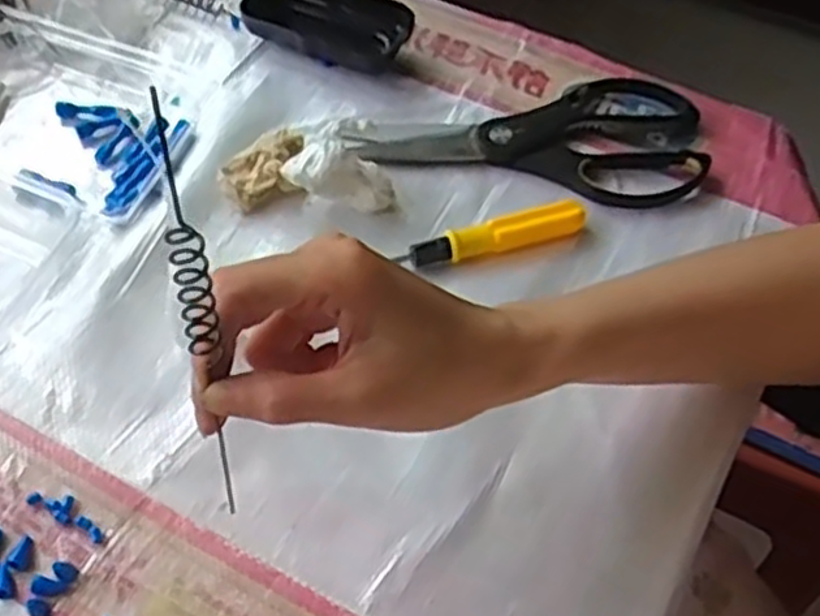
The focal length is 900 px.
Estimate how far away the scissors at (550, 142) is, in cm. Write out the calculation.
Opposite edges: (341, 142), (697, 142)
Actual size across the line of sight ≈ 21.6 cm
Size in the image = 697 - 341 = 356 px
Distance from the camera = focal length * actual size / size in the image = 900 * 21.6 / 356 = 54.6 cm
